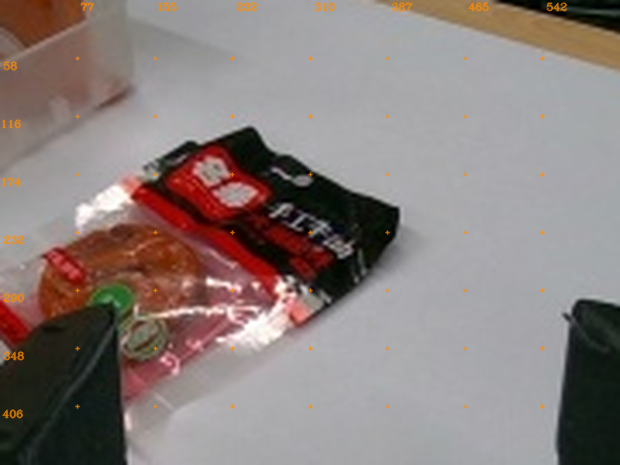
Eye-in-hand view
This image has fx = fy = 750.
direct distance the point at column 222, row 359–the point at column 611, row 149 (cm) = 20.3
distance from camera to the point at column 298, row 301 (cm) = 27.8
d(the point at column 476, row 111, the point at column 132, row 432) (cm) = 23.2
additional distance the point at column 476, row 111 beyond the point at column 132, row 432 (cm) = 13.3
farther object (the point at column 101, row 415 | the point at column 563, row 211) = point at column 563, row 211
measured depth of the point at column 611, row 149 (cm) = 34.8
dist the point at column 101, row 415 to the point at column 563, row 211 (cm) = 26.8
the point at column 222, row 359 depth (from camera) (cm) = 26.8
